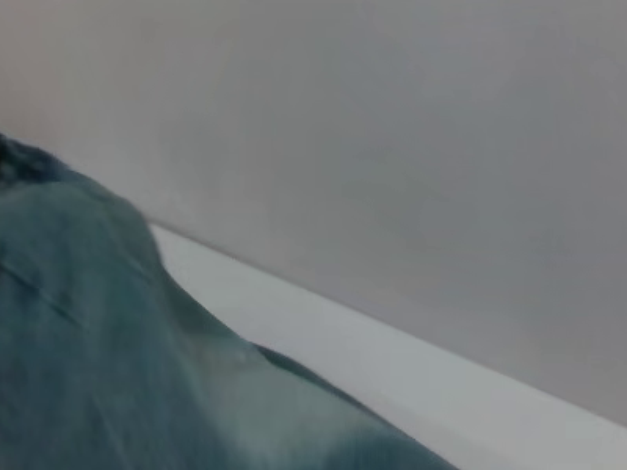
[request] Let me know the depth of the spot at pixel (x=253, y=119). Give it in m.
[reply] Close to 0.648 metres.
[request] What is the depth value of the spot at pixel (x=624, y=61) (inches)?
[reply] 17.4 inches.
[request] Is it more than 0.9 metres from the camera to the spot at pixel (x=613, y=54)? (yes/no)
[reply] no
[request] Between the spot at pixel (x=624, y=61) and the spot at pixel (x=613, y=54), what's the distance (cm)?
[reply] Roughly 0.6 centimetres.
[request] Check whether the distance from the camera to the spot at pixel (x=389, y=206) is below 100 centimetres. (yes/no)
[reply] yes
